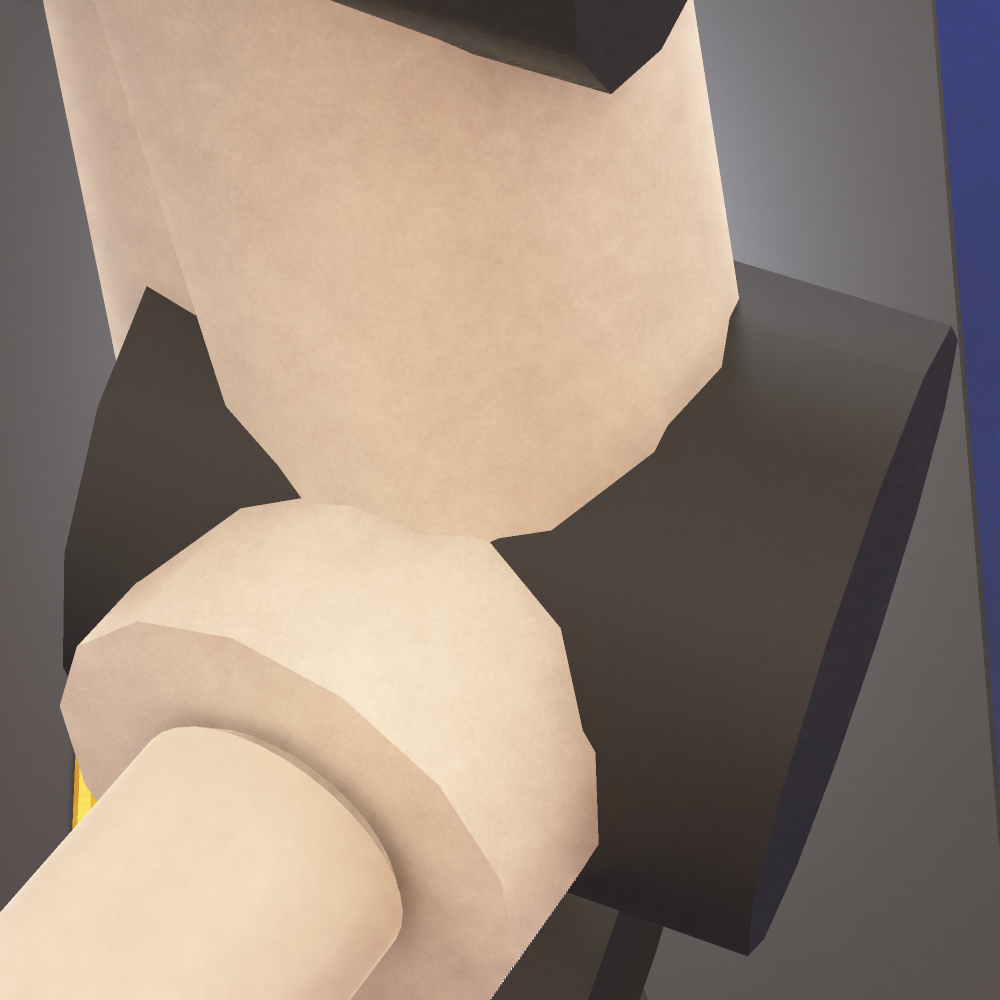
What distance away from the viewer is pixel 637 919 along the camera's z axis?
0.632m

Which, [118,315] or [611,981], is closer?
[118,315]

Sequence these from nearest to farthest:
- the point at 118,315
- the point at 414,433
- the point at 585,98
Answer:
the point at 585,98, the point at 414,433, the point at 118,315

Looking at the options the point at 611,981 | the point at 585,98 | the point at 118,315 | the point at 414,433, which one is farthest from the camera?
the point at 611,981

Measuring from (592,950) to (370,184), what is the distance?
282mm

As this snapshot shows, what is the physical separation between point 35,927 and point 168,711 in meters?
0.044

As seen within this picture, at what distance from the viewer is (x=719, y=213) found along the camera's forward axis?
15.68 inches

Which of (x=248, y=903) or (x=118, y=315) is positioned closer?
(x=248, y=903)

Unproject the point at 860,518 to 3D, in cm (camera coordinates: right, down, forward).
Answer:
(5.1, 0.3, 38.6)

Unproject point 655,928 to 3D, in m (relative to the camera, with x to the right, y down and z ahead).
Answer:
(0.038, 0.105, 0.674)

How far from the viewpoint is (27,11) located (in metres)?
1.010

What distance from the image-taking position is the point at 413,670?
37.8 centimetres

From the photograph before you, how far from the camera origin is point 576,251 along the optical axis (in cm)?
36.5

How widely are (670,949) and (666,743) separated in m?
0.397

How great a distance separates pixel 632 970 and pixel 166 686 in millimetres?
286

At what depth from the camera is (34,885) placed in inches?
14.81

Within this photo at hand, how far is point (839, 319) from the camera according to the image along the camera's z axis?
41.4 centimetres

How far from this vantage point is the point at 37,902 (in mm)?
371

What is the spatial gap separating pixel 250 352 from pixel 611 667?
68 millimetres

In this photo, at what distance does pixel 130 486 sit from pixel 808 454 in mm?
100

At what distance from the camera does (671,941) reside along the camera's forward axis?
77.8 cm

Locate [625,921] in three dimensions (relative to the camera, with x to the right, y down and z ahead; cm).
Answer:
(2.8, 9.4, 61.1)

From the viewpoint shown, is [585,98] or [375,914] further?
[375,914]
